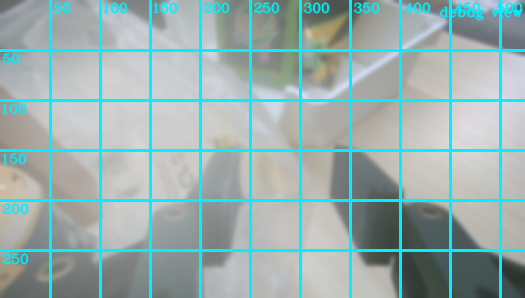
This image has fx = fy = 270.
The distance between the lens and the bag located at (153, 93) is 0.148m.
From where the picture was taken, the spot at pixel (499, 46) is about 1.414m away.
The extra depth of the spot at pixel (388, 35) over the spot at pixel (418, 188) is 0.081m.
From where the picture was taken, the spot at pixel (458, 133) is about 0.274m away.
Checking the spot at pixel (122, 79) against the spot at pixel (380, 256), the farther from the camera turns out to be the spot at pixel (122, 79).
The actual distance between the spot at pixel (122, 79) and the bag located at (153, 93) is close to 0.021m.
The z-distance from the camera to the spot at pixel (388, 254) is 0.075m.
